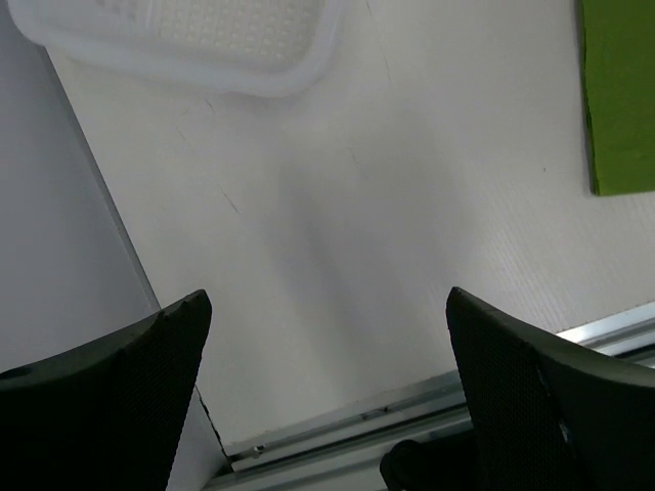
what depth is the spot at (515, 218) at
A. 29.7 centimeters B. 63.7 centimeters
A
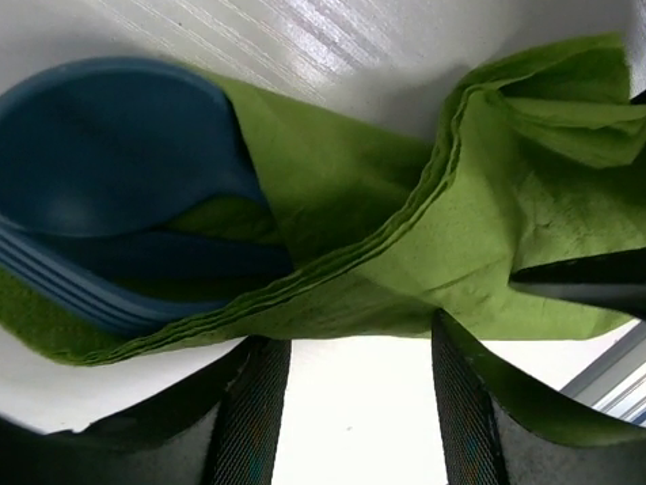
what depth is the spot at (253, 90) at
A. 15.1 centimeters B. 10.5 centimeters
B
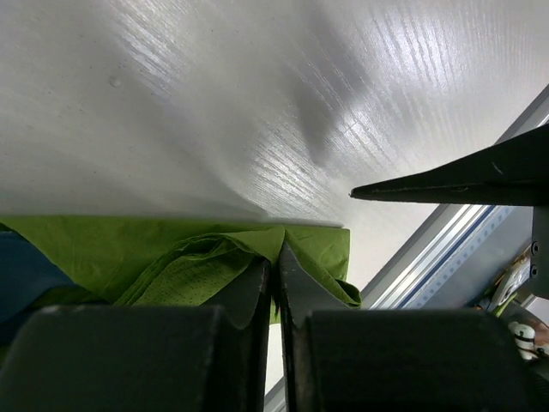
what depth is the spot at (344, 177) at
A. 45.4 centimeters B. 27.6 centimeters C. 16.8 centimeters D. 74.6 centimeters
C
